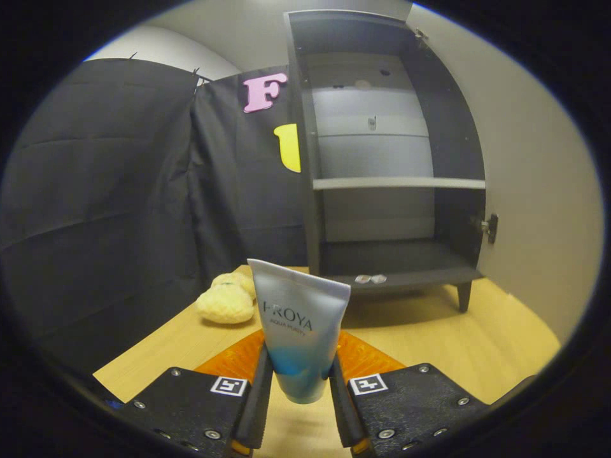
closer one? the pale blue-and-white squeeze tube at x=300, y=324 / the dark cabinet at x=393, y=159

pale blue-and-white squeeze tube

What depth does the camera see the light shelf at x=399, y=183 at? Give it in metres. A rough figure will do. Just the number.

0.29

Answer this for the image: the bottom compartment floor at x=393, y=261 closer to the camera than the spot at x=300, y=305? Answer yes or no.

No.

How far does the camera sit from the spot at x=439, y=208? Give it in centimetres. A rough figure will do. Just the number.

48

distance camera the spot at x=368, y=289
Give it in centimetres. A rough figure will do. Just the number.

32

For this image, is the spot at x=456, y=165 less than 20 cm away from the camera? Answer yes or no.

No.

